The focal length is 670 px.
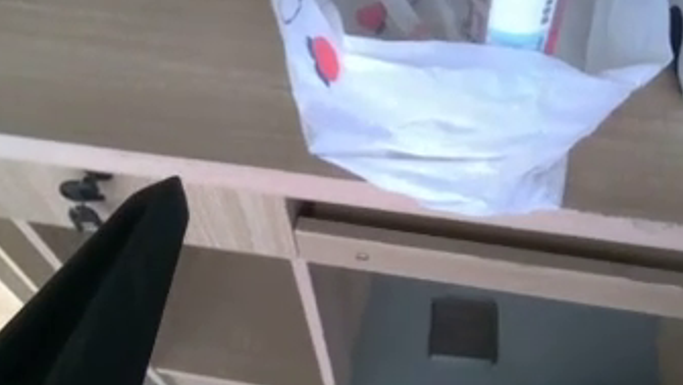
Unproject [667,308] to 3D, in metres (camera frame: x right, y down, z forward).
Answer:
(0.278, 0.099, 0.545)

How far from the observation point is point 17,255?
719mm

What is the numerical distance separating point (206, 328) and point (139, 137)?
0.607 metres

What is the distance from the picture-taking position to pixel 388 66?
35.8 cm

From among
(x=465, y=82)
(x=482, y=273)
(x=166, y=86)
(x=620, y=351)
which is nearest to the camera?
(x=465, y=82)

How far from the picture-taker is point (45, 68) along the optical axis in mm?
514

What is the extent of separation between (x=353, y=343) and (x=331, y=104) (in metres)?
0.680

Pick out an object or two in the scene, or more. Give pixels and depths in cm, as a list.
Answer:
- shopping bag [433, 111]: 36.9 cm

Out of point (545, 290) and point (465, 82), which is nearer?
point (465, 82)

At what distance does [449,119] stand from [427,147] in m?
0.022

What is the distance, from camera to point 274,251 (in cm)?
57.6

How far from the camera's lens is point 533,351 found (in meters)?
1.099

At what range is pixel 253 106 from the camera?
483 mm

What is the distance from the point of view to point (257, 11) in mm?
544

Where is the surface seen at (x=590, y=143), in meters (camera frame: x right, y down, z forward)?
(0.173, -0.033, 0.454)

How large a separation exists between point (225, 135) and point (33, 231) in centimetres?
31.2

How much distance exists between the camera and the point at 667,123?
46.3cm

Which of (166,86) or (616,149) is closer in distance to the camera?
(616,149)
